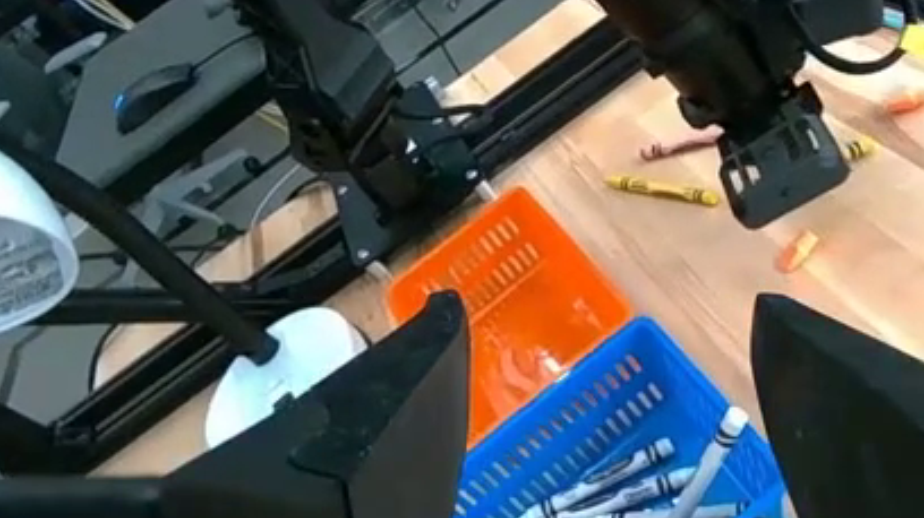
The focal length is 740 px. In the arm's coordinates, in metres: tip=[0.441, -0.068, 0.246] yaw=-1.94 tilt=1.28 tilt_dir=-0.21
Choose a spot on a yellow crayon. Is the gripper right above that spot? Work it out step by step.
Yellow crayon: pixel (626, 184)
Going straight down, the gripper lands: below the picture
Error right in the picture: about -0.077 m
Error up in the picture: about 0.334 m
Picture right, in the arm's axes = (cos(yaw), sin(yaw)) = (cos(-1.94), sin(-1.94)) = (-0.361, -0.933)
Picture up, in the arm's axes = (-sin(yaw), cos(yaw)) = (0.933, -0.361)
Move = error right * picture right + error up * picture up = -0.077 * (-0.361, -0.933) + 0.334 * (0.933, -0.361) = (0.339, -0.049) m
Target = tip + move = (0.441, -0.068) + (0.339, -0.049) = (0.780, -0.117) m
Length of the move = sqrt(0.339^2 + (-0.049)^2) = 0.343 m
Lined up (within 0.02 m)? 0.343 >= 0.02, so no
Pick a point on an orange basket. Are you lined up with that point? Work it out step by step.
Orange basket: pixel (546, 308)
Going straight down, the gripper lands: below the picture
Error right in the picture: about -0.141 m
Error up in the picture: about 0.247 m
Picture right, in the arm's axes = (cos(yaw), sin(yaw)) = (cos(-1.94), sin(-1.94)) = (-0.361, -0.933)
Picture up, in the arm's axes = (-sin(yaw), cos(yaw)) = (0.933, -0.361)
Move = error right * picture right + error up * picture up = -0.141 * (-0.361, -0.933) + 0.247 * (0.933, -0.361) = (0.281, 0.042) m
Target = tip + move = (0.441, -0.068) + (0.281, 0.042) = (0.722, -0.026) m
Length of the move = sqrt(0.281^2 + 0.042^2) = 0.284 m
Lined up (within 0.02 m)? 0.284 >= 0.02, so no
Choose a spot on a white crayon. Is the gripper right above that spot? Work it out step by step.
White crayon: pixel (657, 451)
Going straight down, the gripper lands: below the picture
Error right in the picture: about -0.079 m
Error up in the picture: about 0.128 m
Picture right, in the arm's axes = (cos(yaw), sin(yaw)) = (cos(-1.94), sin(-1.94)) = (-0.361, -0.933)
Picture up, in the arm's axes = (-sin(yaw), cos(yaw)) = (0.933, -0.361)
Move = error right * picture right + error up * picture up = -0.079 * (-0.361, -0.933) + 0.128 * (0.933, -0.361) = (0.148, 0.027) m
Target = tip + move = (0.441, -0.068) + (0.148, 0.027) = (0.589, -0.041) m
Length of the move = sqrt(0.148^2 + 0.027^2) = 0.150 m
Lined up (within 0.02 m)? 0.150 >= 0.02, so no
